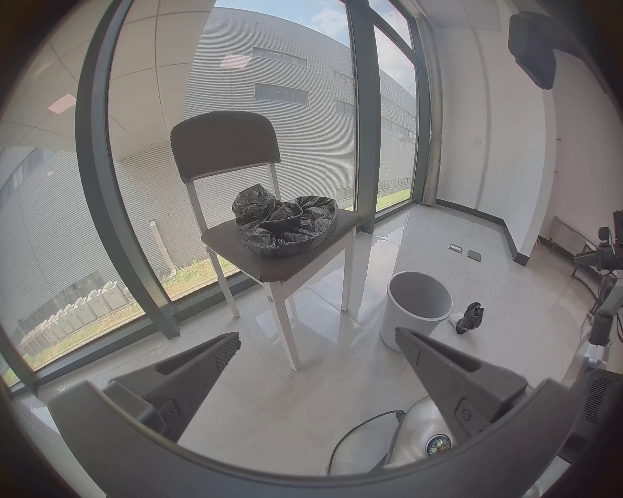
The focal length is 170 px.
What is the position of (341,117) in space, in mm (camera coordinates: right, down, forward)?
(213, -912, 959)

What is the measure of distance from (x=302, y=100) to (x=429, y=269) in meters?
1.266

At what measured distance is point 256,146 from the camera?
53.1 centimetres

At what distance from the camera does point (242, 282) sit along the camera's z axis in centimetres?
83.5

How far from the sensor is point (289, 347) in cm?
41.6

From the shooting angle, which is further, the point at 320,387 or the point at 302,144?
the point at 302,144

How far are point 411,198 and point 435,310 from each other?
2.220 metres

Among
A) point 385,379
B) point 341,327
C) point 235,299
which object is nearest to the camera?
point 385,379

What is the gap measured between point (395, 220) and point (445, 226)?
58.2 cm

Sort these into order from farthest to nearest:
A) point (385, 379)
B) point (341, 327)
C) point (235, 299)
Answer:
1. point (235, 299)
2. point (341, 327)
3. point (385, 379)

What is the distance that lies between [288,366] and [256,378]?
12.0 centimetres

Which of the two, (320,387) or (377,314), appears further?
(377,314)

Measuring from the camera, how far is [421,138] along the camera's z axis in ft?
5.835

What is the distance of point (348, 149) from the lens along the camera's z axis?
1.102 metres

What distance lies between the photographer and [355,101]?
3.152 ft

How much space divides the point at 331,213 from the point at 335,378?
1.741 ft

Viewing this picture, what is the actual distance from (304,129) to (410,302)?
1.035 metres

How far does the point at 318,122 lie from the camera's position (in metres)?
0.869

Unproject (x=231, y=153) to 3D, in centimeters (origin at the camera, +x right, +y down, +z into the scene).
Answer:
(-25.8, -31.2, 46.7)

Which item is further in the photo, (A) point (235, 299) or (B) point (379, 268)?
(B) point (379, 268)

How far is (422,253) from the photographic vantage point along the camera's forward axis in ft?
3.545

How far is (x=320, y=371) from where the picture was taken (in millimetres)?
498

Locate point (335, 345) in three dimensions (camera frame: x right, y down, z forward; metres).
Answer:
(0.095, 0.362, 0.582)
